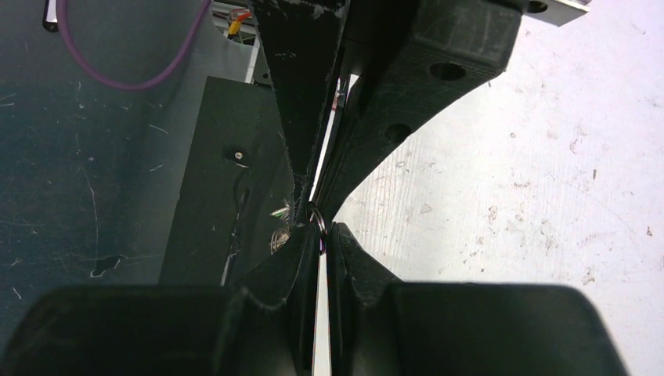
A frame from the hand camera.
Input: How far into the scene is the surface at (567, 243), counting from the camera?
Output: around 40 cm
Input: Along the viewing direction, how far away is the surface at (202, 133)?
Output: around 39 cm
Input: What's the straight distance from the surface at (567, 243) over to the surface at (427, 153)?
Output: around 20 cm
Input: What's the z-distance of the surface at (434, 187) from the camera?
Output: around 40 cm
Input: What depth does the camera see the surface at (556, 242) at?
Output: around 40 cm
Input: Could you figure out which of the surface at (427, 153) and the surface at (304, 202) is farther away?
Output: the surface at (427, 153)
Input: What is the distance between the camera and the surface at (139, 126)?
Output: around 39 cm
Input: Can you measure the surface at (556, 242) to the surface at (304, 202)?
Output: around 38 cm
